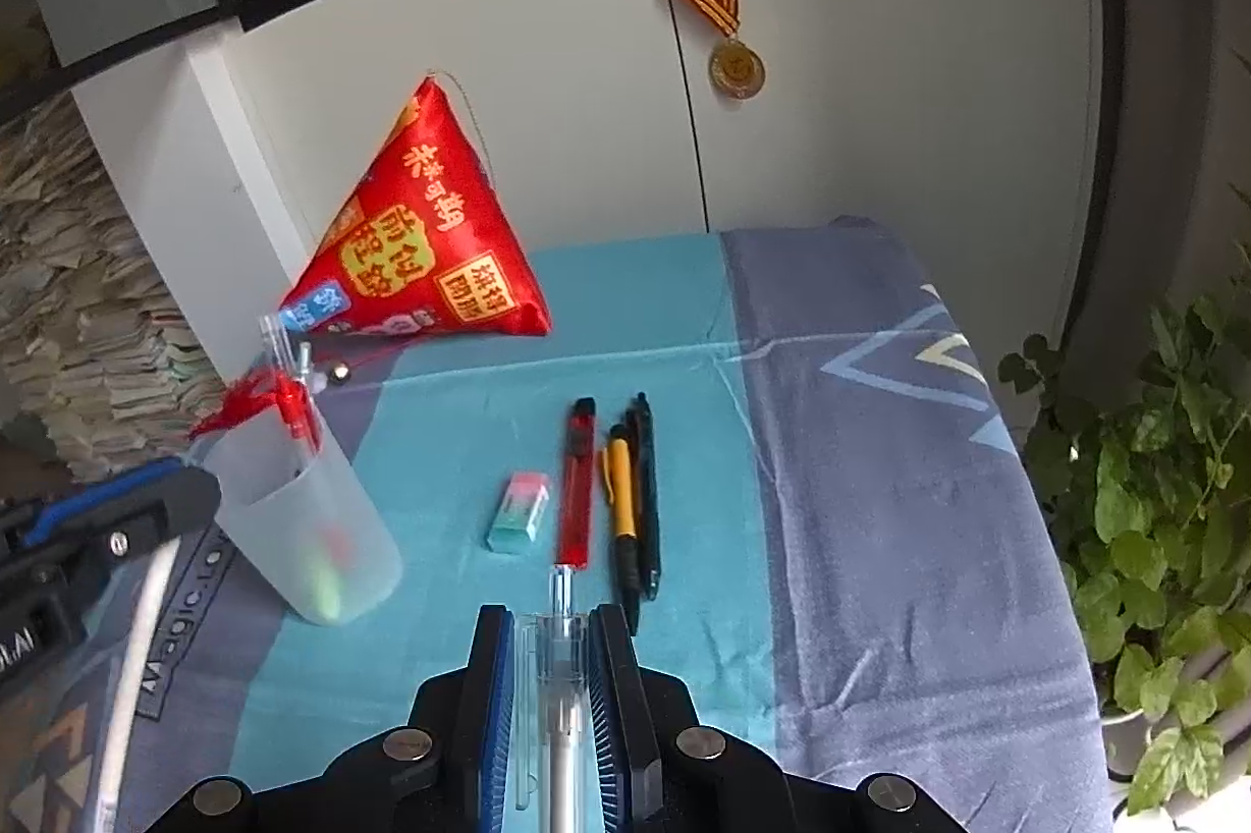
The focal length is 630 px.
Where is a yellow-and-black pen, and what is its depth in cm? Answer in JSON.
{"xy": [623, 509], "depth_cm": 30.9}
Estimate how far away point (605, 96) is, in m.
0.605
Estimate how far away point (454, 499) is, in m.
0.352
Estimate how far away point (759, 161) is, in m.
0.627
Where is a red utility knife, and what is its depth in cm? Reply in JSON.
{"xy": [578, 489], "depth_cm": 33.0}
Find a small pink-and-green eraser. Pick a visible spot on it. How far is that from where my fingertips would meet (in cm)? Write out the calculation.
Where the fingertips would meet: pixel (553, 633), depth ~ 12.9 cm
Small pink-and-green eraser: pixel (520, 514), depth ~ 31.8 cm
Ahead = object depth - fingertip depth = 31.8 - 12.9 = 18.9 cm
Right of the fingertips ~ -1.5 cm
Down from the fingertips ~ -0.9 cm
Straight-line distance = sqrt(ahead**2 + right**2 + down**2) = sqrt(18.9**2 + (-1.5)**2 + (-0.9)**2) = 19.0 cm
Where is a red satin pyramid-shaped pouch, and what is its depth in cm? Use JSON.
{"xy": [423, 244], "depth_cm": 40.6}
